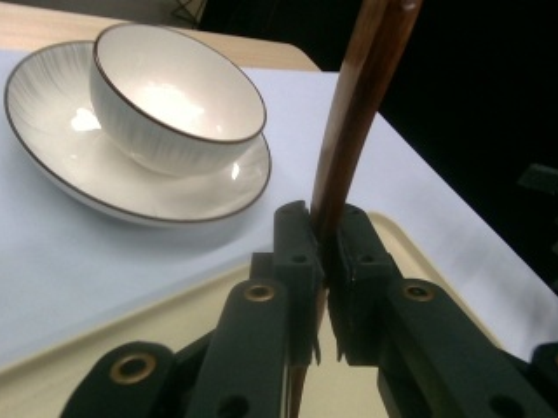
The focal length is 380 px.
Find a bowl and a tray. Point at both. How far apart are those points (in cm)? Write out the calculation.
Bowl: pixel (178, 107), depth ≈ 29.0 cm
Tray: pixel (25, 391), depth ≈ 16.0 cm
Difference in the image plane ≈ 15.9 cm
Depth difference = 29.0 - 16.0 = 13.0 cm
Straight-line distance = √(difference in the image plane² + depth difference²) = √(15.9² + 13.0²) = 20.5 cm
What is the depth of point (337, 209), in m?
0.09
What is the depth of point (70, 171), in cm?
23.4
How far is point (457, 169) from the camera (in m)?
1.06
